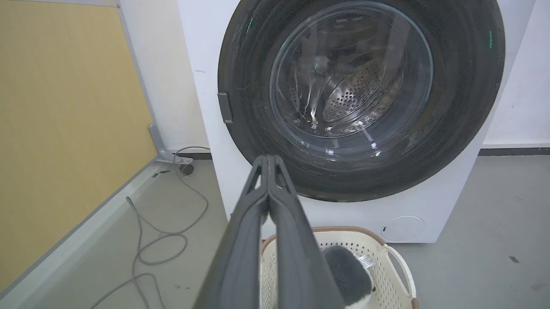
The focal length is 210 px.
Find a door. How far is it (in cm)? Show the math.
Pixel: (469, 107)
Edge pixels: (219, 101), (493, 101)
Apparent size = 493 - 219 = 274 px
Real size ≈ 49.1 cm
Distance = focal length * real size / apparent size = 210 * 49.1 / 274 = 37.6 cm
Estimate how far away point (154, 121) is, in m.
1.101
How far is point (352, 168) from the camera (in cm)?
46.6
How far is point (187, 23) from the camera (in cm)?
38.0
